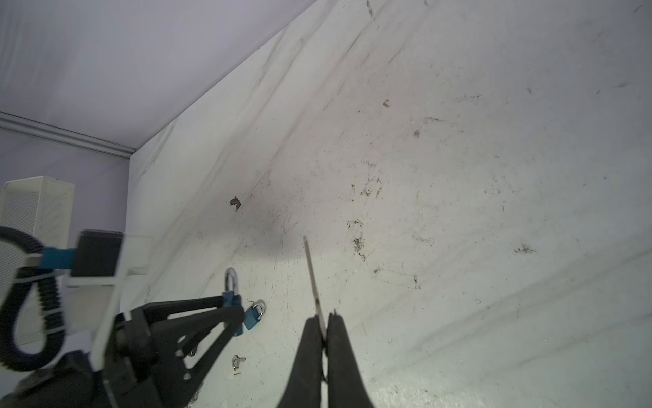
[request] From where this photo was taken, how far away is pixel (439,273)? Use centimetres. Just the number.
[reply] 23.4
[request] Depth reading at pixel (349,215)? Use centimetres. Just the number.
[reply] 29.7
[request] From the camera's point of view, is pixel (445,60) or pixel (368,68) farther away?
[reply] pixel (368,68)
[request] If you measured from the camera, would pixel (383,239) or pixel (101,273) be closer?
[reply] pixel (101,273)
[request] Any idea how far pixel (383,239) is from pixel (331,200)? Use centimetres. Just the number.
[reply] 8.7
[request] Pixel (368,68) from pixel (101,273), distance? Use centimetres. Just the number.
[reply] 34.3
